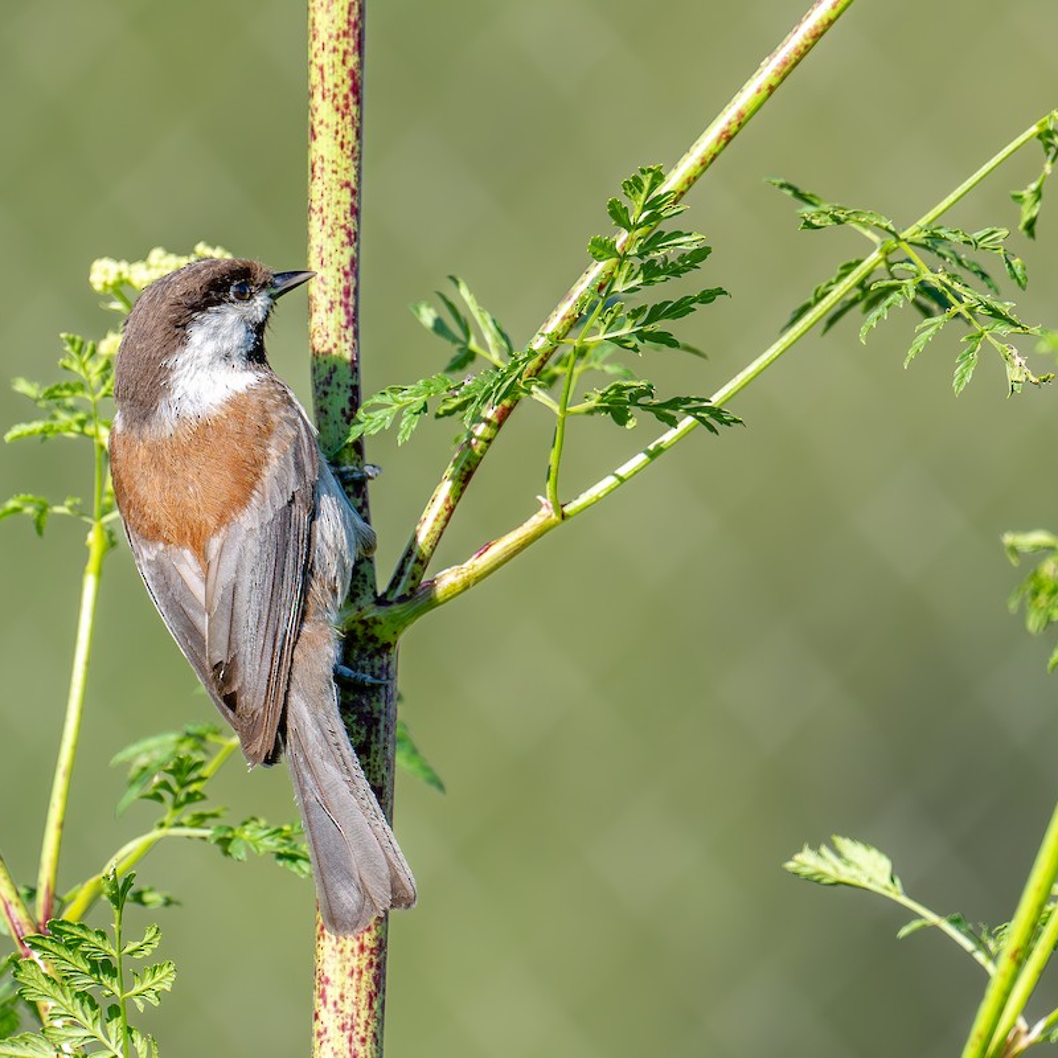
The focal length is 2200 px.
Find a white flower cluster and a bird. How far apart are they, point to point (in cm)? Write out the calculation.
White flower cluster: pixel (143, 269), depth ≈ 35.0 cm
Bird: pixel (249, 554), depth ≈ 40.7 cm
Difference across the image ≈ 4.8 cm
Depth difference = 40.7 − 35.0 = 5.7 cm
Total distance = √(difference across the image² + depth difference²) = √(4.8² + 5.7²) = 7.5 cm
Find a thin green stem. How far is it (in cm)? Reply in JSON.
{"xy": [76, 700], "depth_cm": 31.2}
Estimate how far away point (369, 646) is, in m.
0.298
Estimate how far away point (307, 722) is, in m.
0.376
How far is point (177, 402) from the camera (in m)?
0.437
